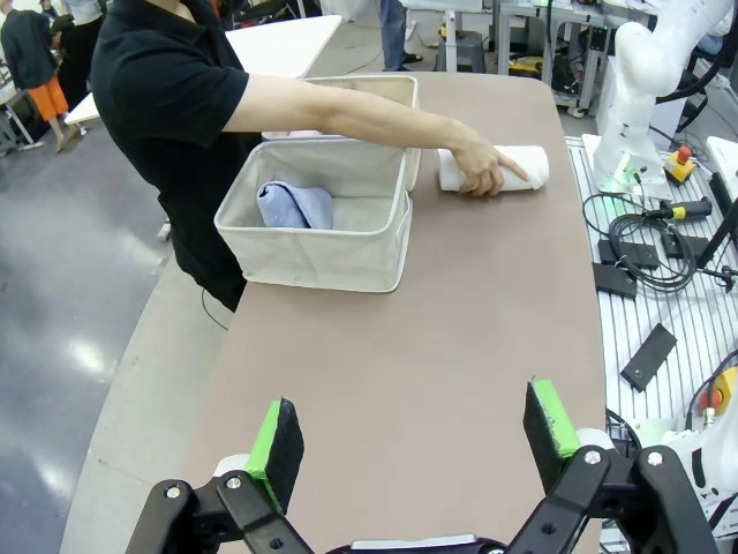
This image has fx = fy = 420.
### If you measured straight from the spot at (464, 494) to the bins located at (322, 247) with a ruler, what would you get, in cm? Round it. Digits only.
20

### If you measured straight from the spot at (159, 127) to the spot at (298, 255) with a ruler, what would you get, in cm? Round it. Digits only.
15

### If you measured straight from the spot at (393, 119) to the spot at (584, 254) with a ruler, what would you get, in cm? Round it. Digits only.
20

### If you measured straight from the spot at (321, 480) to the spot at (246, 210) with a ruler, what would you get, in cm? Round it. Digits only.
22

### Distance of the bins located at (322, 247) from camera < 20 centimeters? Yes or no?
no

### What's the distance from my viewpoint to the spot at (464, 494), in cm? Round it. Digits only.
24

### Is the spot at (246, 210) at a shallower depth than the spot at (159, 127)? Yes or no?
no

### distance from camera to the spot at (393, 119), in cm? Round it. Digits only.
30

